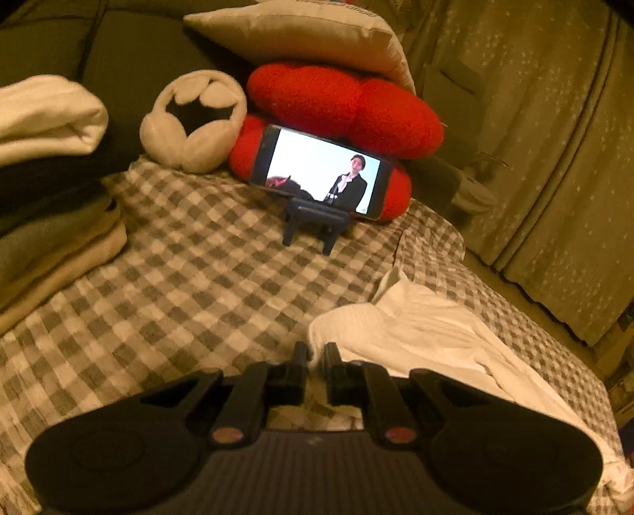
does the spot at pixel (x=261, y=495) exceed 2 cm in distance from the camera Yes.
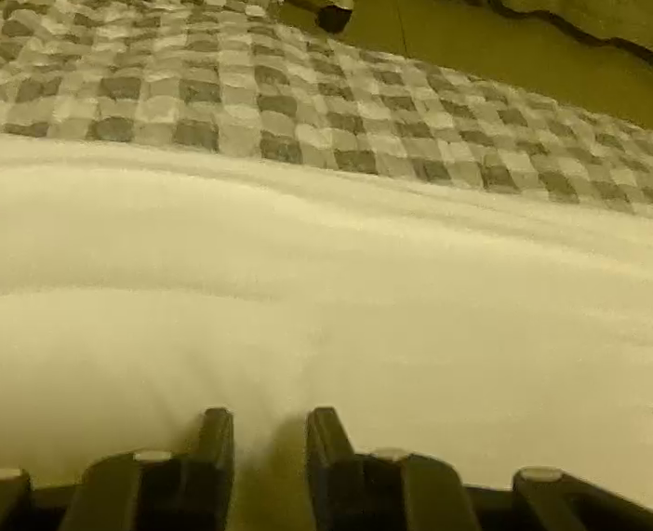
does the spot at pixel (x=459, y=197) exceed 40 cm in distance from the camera No.
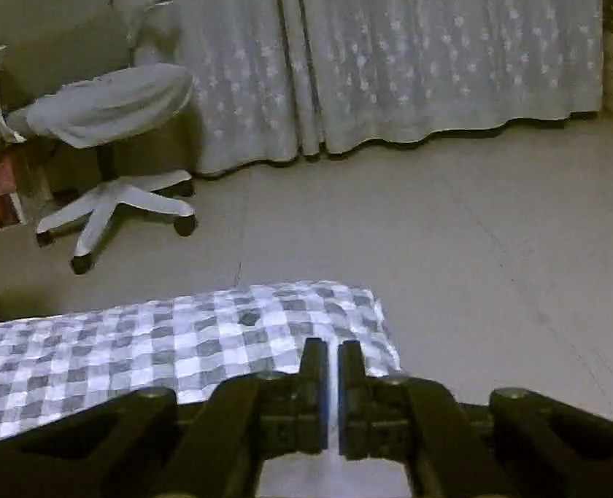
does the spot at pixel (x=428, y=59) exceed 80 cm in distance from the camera Yes.
